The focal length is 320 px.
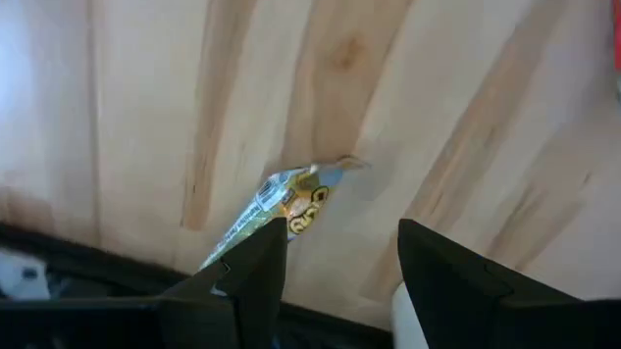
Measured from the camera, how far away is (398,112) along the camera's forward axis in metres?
0.16

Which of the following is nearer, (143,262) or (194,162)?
(194,162)

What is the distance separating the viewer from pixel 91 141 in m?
0.18

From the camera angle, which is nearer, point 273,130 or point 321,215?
point 273,130

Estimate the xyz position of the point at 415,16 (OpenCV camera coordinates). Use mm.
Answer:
(46, -69, 137)

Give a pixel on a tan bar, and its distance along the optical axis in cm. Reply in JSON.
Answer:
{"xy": [283, 207], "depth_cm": 17.0}

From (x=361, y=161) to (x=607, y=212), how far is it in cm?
14.2

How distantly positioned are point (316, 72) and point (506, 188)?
122mm

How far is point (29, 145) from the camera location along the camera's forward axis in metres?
0.19

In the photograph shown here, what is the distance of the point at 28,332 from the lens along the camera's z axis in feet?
0.12

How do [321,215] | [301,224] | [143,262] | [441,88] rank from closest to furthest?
[441,88], [301,224], [321,215], [143,262]

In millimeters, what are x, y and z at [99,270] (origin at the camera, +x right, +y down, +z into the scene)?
(-146, 66, 218)

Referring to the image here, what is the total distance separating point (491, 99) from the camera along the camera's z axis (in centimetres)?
15.1

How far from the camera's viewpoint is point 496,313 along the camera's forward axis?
5.7cm

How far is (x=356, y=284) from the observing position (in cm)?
22.4

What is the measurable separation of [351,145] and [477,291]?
0.12 metres

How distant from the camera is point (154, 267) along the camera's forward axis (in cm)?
23.0

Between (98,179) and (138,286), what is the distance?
7.8 centimetres
